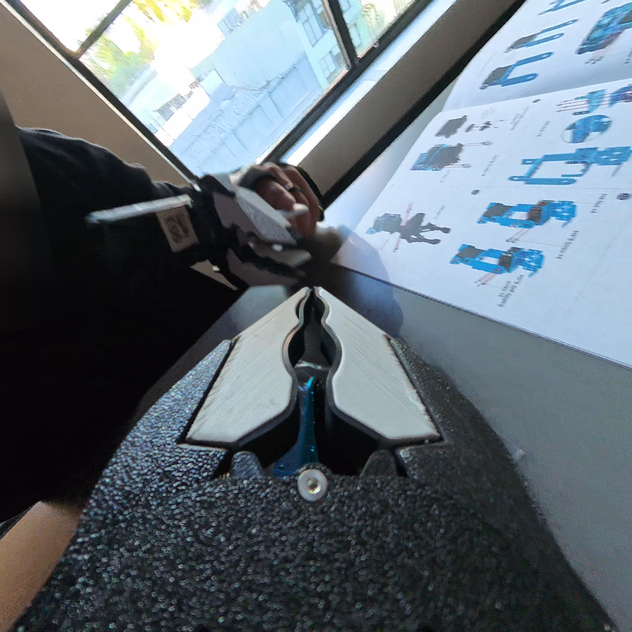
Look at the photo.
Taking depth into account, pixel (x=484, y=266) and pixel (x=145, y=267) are 27.4 cm apart.
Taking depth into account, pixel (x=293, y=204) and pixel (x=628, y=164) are 21.4 cm apart.
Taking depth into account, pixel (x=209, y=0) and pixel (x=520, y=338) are 215.4 cm apart.
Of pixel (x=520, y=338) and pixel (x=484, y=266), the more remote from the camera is pixel (x=484, y=266).
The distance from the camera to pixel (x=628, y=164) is 16.4 cm.
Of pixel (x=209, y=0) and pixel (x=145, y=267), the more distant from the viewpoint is pixel (x=209, y=0).
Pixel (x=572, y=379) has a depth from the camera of 13.4 cm.
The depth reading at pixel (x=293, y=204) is 19.9 cm.
